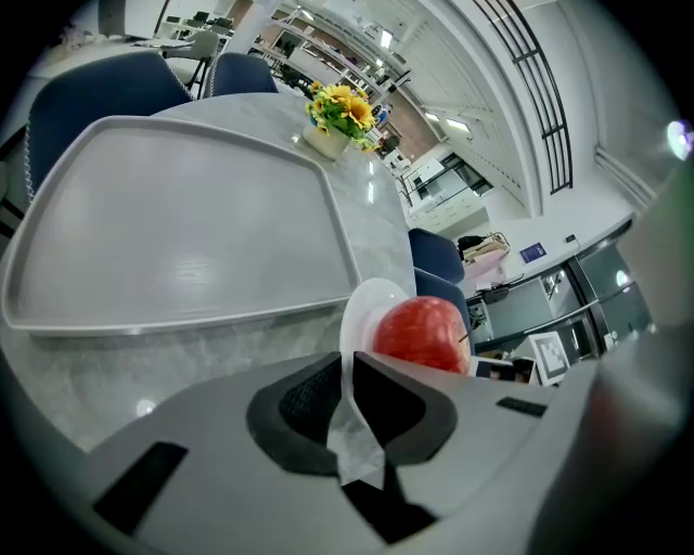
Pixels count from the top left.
pixel column 397, row 196 to the apple near column 421, row 331 depth separation: 56.4 centimetres
depth reading for pixel column 288, row 348: 15.6 centimetres
the thin white plate near column 364, row 309 distance from lens: 14.5 centimetres
pixel column 318, row 349 range from camera: 17.6 centimetres
